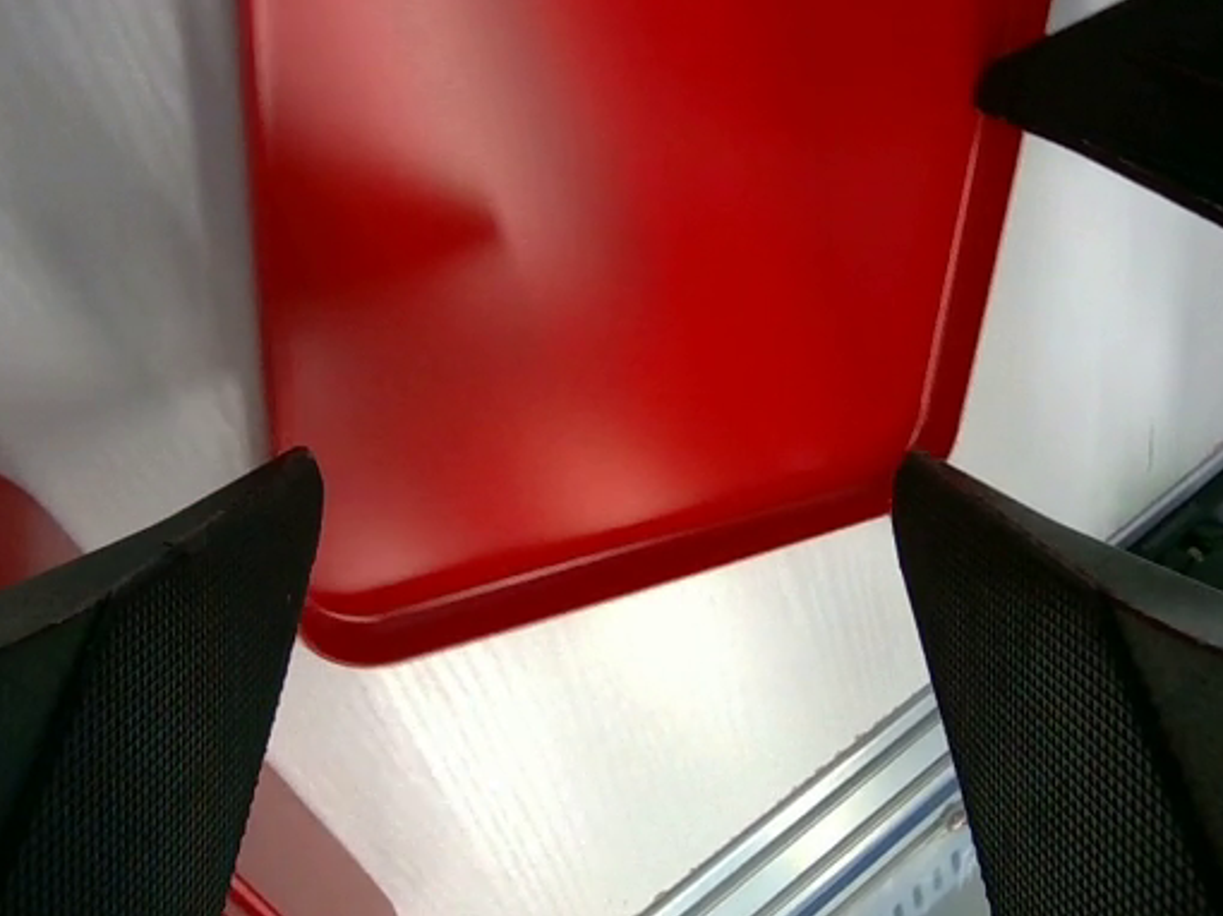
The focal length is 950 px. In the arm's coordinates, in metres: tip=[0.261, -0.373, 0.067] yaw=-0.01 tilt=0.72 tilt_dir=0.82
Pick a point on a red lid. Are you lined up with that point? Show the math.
Red lid: at (624, 140)
Where the gripper would land, going straight down: (474, 370)
Offset right in the picture ≈ 0.034 m
Offset up in the picture ≈ 0.043 m
Picture right, in the arm's axes = (cos(yaw), sin(yaw)) = (cos(-0.01), sin(-0.01)) = (1.000, -0.010)
Picture up, in the arm's axes = (-sin(yaw), cos(yaw)) = (0.010, 1.000)
Move = offset right * picture right + offset up * picture up = 0.034 * (1.000, -0.010) + 0.043 * (0.010, 1.000) = (0.034, 0.043) m
New position = tip + move = (0.261, -0.373) + (0.034, 0.043) = (0.295, -0.330) m
Distance to move = sqrt(0.034^2 + 0.043^2) = 0.055 m
Lined up (within 0.02 m)? 0.055 >= 0.02, so no
